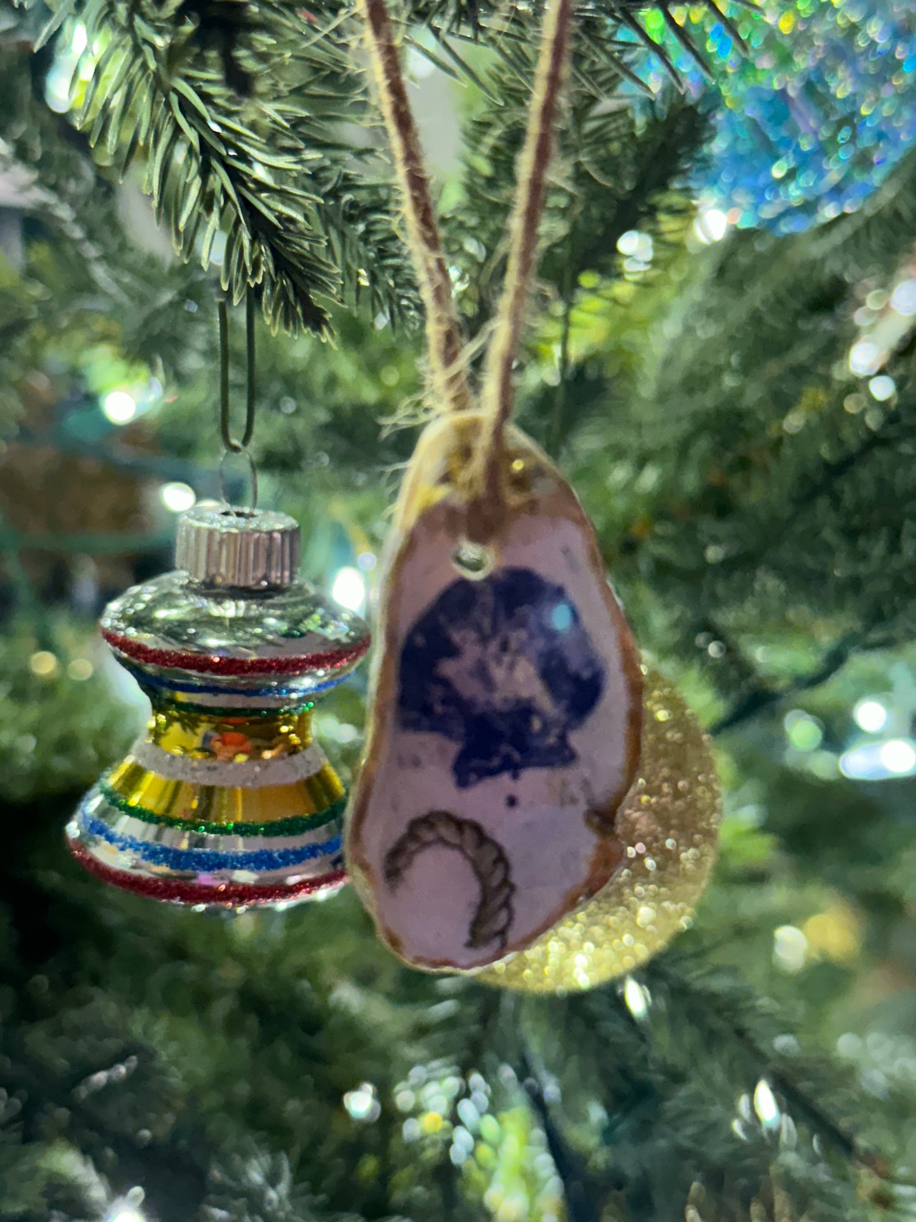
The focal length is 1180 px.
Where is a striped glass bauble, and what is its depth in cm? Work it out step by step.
Pixel: (225, 723)
Endpoints: (203, 903), (247, 515)
Size in pixels = √((247 - 203)² + (903 - 515)²) = 390 px
True size ≈ 4.8 cm
Distance from the camera = focal length · true size / size in pixels = 1180 · 4.8 / 390 = 14.5 cm
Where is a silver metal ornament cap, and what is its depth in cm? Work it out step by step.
Pixel: (237, 548)
Endpoints: (175, 540), (298, 555)
Size in pixels = √((298 - 175)² + (555 - 540)²) = 124 px
True size ≈ 1.5 cm
Distance from the camera = focal length · true size / size in pixels = 1180 · 1.5 / 124 = 14.3 cm
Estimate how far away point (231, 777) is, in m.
0.146
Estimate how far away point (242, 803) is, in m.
0.145
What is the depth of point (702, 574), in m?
0.196
